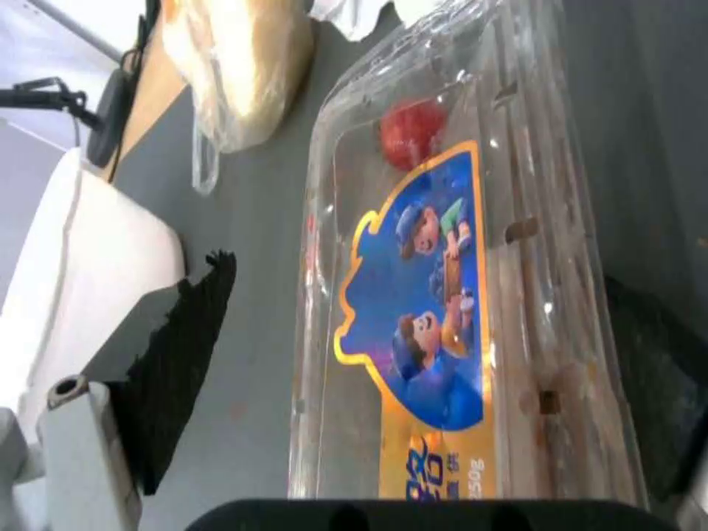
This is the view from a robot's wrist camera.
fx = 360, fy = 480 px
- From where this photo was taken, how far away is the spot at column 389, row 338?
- About 11.4 centimetres.
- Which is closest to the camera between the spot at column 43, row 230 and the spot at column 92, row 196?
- The spot at column 92, row 196.
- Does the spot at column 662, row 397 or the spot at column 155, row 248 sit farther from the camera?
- The spot at column 155, row 248.
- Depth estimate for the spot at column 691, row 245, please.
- About 9.8 centimetres.
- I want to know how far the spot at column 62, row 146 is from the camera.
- About 101.8 centimetres.
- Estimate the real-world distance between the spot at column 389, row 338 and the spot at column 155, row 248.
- About 24.5 centimetres.
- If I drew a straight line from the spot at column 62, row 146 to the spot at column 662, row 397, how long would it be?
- About 133.3 centimetres.
